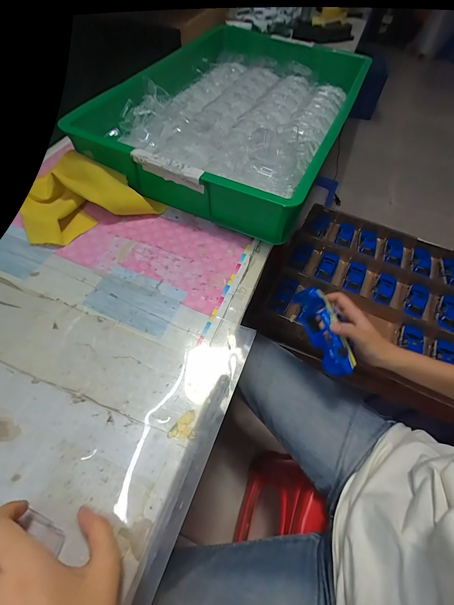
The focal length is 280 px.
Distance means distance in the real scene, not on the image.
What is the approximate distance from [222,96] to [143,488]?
651mm

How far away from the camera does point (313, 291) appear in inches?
15.27

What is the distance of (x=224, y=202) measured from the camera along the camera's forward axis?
0.369m

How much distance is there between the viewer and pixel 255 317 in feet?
2.348

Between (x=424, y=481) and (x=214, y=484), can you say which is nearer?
(x=424, y=481)

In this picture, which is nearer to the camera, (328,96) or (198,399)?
(198,399)

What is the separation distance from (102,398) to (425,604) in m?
0.358

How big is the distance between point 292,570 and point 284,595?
29 millimetres

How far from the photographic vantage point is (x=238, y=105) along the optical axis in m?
0.529

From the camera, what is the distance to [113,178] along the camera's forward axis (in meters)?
0.398

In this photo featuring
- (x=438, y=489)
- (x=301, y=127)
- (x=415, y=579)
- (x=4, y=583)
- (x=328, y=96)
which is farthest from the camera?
(x=328, y=96)

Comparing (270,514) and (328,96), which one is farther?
(270,514)

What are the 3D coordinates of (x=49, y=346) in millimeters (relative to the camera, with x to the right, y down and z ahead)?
(-195, 49, 308)

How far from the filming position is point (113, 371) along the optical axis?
0.980 ft

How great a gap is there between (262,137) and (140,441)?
442mm

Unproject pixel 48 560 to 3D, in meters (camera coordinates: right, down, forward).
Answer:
(-0.114, 0.164, 0.179)

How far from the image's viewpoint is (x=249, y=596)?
14.20 inches

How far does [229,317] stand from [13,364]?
23.6cm

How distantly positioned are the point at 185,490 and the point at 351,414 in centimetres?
31.9

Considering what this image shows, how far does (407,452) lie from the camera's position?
39.3 centimetres

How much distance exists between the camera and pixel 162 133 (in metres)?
0.475

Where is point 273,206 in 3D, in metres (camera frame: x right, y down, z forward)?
(0.056, -0.116, 0.338)

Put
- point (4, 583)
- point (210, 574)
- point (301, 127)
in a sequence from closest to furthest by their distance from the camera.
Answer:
point (4, 583), point (210, 574), point (301, 127)
